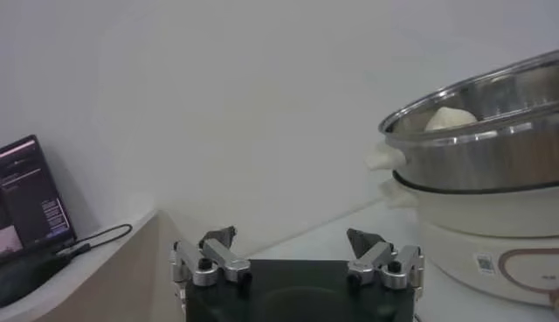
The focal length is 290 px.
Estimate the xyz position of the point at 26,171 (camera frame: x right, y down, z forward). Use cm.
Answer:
(-56.3, 2.2, 62.9)

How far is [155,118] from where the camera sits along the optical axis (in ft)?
2.122

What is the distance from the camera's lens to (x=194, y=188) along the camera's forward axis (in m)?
0.678

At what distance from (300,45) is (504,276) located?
530mm

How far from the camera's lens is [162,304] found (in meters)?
0.733

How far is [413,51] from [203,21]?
0.458 meters

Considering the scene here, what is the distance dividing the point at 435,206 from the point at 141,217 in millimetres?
592

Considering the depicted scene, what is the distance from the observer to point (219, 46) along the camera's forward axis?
0.621 metres

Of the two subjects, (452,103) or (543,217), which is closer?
(543,217)

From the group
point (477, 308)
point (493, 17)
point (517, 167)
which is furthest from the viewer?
point (493, 17)

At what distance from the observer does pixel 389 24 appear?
61.3cm

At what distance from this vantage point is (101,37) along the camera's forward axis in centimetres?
61.4

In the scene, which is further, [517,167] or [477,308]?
[477,308]

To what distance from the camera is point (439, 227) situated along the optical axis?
1.209 feet

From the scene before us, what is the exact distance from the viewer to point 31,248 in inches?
25.34

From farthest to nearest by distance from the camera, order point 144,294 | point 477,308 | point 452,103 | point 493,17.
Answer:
point 144,294, point 493,17, point 452,103, point 477,308

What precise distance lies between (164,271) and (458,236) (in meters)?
0.655

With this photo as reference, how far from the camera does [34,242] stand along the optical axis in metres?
0.643

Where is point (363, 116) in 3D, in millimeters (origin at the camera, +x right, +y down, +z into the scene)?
(188, -102, 650)

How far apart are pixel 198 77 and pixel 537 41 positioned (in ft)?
2.416

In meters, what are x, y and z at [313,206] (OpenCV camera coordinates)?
(0.077, 0.105, 0.688)

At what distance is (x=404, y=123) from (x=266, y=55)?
32.8 centimetres

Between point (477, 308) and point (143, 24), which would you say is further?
point (143, 24)
